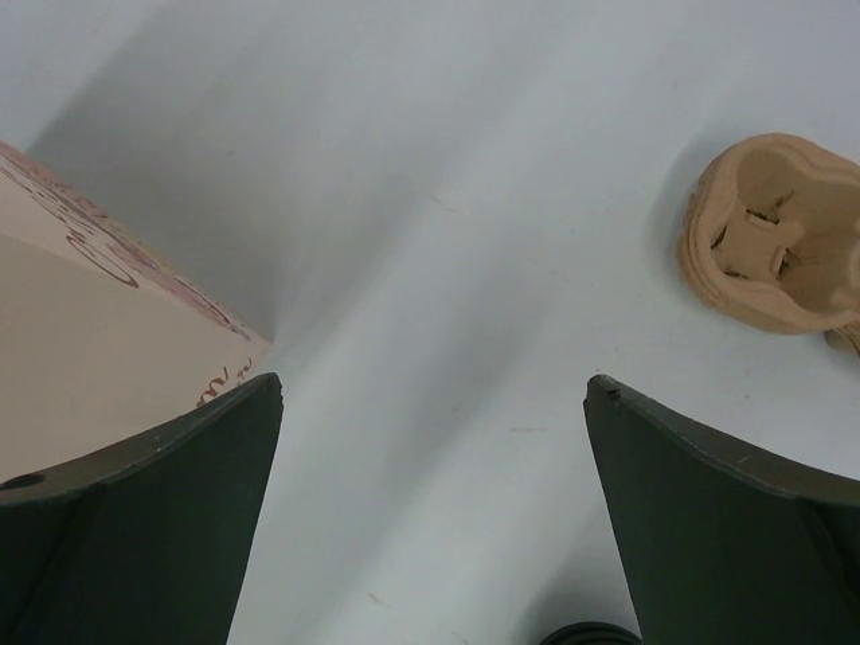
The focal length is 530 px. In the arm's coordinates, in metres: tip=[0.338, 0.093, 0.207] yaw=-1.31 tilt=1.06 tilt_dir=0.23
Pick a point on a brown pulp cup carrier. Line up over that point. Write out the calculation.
Brown pulp cup carrier: at (769, 247)
Spot straight below the gripper: (422, 403)
Error right in the image ≈ 0.219 m
Error up in the image ≈ 0.095 m
Image right, in the arm's axes = (cos(yaw), sin(yaw)) = (cos(-1.31), sin(-1.31)) = (0.258, -0.966)
Image up, in the arm's axes = (-sin(yaw), cos(yaw)) = (0.966, 0.258)
Move = error right × image right + error up × image up = 0.219 × (0.258, -0.966) + 0.095 × (0.966, 0.258) = (0.148, -0.187) m
New position = tip + move = (0.338, 0.093) + (0.148, -0.187) = (0.486, -0.094) m
Length of the move = √(0.148² + (-0.187)²) = 0.238 m
Lined up before the move (within 0.02 m)? 0.238 ≥ 0.02, so no
